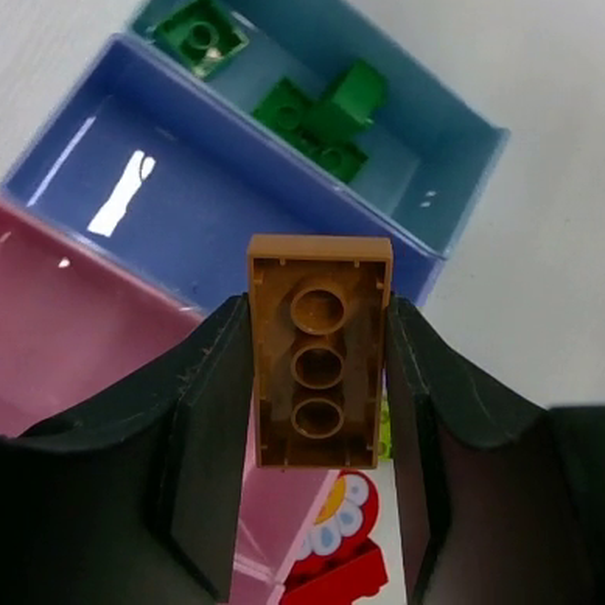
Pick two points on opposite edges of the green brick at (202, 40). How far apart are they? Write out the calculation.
Actual size: about 3.2 cm
Edge pixels: (175, 12), (224, 62)
Apparent size = sqrt((224 - 175)^2 + (62 - 12)^2) = 70 px
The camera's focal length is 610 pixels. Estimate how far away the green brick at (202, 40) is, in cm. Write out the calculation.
Depth = focal length * actual size / apparent size = 610 * 3.2 / 70 = 27.9 cm
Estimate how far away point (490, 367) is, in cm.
37.2
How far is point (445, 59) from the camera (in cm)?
37.4
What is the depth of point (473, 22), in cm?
38.5
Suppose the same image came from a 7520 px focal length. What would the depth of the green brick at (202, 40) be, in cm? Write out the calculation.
Depth = focal length * actual size / apparent size = 7520 * 3.2 / 70 = 343.8 cm
